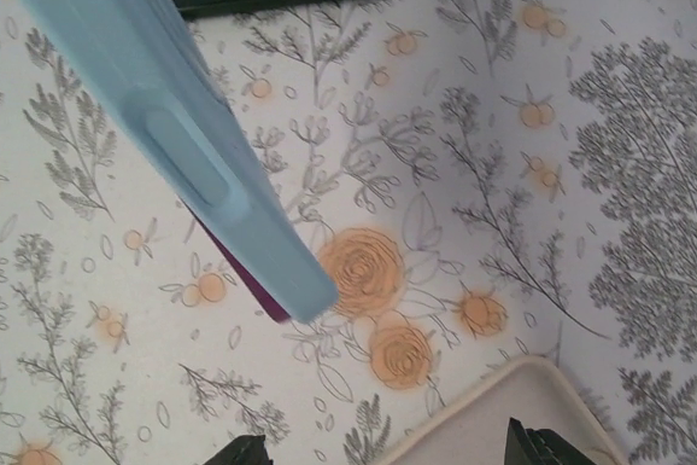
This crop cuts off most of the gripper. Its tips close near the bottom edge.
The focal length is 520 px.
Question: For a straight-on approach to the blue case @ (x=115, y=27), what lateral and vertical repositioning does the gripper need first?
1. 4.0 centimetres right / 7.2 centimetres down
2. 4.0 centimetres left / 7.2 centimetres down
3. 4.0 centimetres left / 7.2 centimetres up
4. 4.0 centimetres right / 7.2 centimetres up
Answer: 3

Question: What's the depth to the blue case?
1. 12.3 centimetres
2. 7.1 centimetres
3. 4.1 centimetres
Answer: 2

